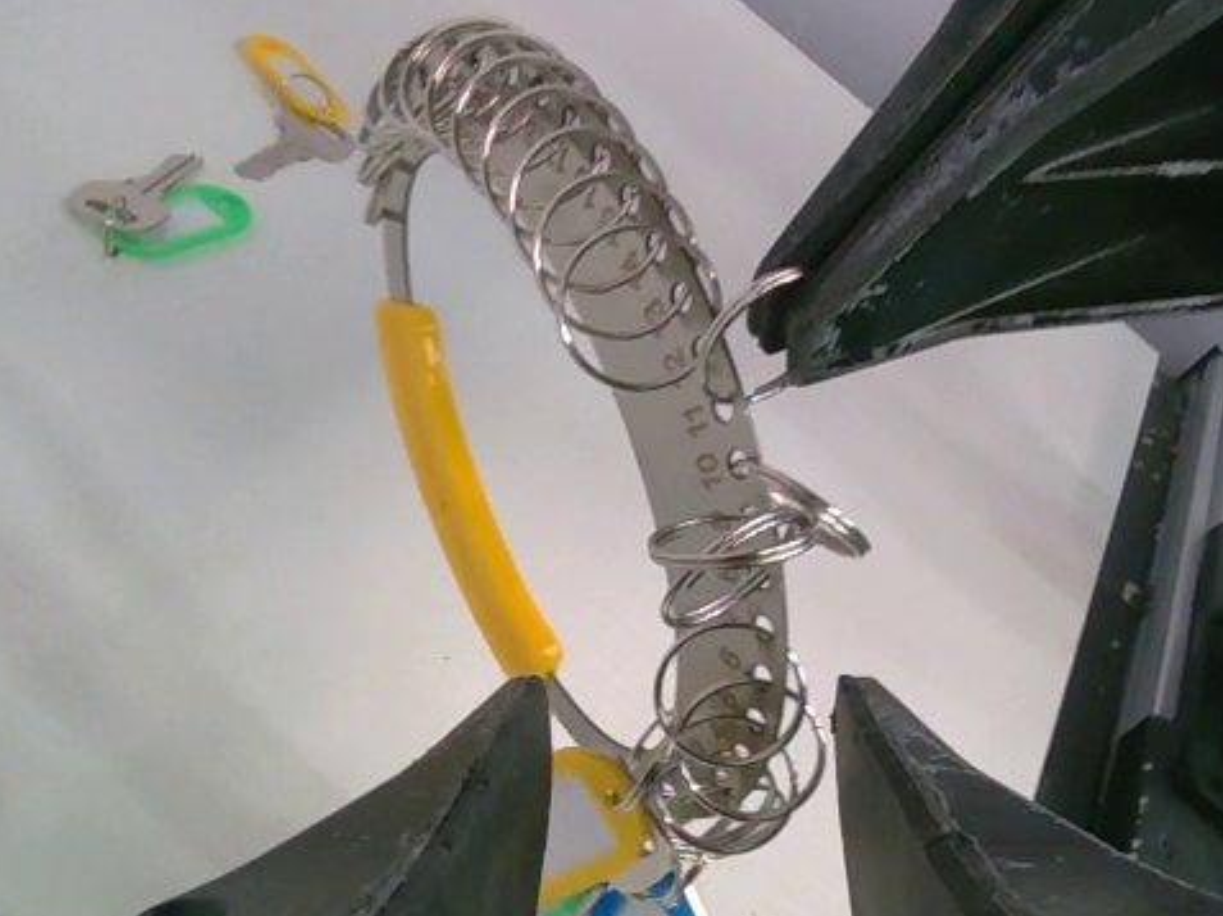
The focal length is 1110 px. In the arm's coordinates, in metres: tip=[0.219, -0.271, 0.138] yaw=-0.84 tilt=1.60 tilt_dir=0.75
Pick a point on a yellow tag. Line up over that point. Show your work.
Yellow tag: pixel (596, 835)
Spot straight below the gripper: (682, 713)
Offset right in the picture ≈ -0.002 m
Offset up in the picture ≈ -0.009 m
Picture right, in the arm's axes = (cos(yaw), sin(yaw)) = (cos(-0.84), sin(-0.84)) = (0.667, -0.745)
Picture up, in the arm's axes = (-sin(yaw), cos(yaw)) = (0.745, 0.667)
Move = offset right × picture right + offset up × picture up = -0.002 × (0.667, -0.745) + (-0.009) × (0.745, 0.667) = (-0.008, -0.005) m
New position = tip + move = (0.219, -0.271) + (-0.008, -0.005) = (0.211, -0.276) m
Distance to move = √((-0.008)² + (-0.005)²) = 0.009 m
Lined up before moving (within 0.02 m)? 0.009 < 0.02, so yes
